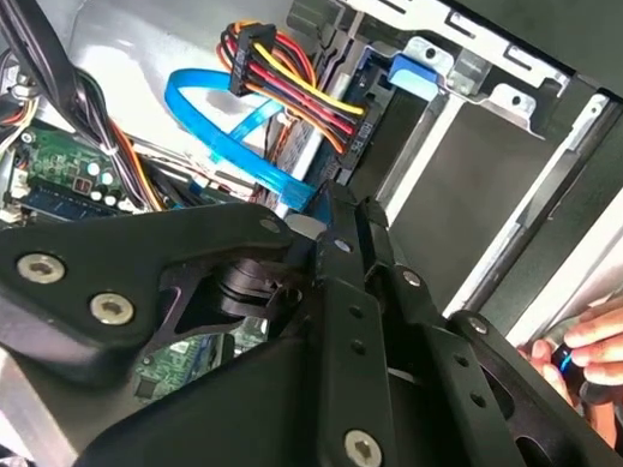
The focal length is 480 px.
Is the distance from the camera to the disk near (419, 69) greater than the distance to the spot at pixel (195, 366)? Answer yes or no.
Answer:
No.
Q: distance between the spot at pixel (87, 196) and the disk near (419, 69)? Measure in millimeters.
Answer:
243 mm.
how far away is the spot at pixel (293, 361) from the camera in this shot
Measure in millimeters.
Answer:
82 mm.
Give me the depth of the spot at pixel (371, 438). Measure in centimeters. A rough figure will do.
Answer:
6 cm.
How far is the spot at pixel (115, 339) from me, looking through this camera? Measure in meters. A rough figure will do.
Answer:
0.06 m.
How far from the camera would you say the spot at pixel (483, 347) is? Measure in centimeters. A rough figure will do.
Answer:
11 cm.
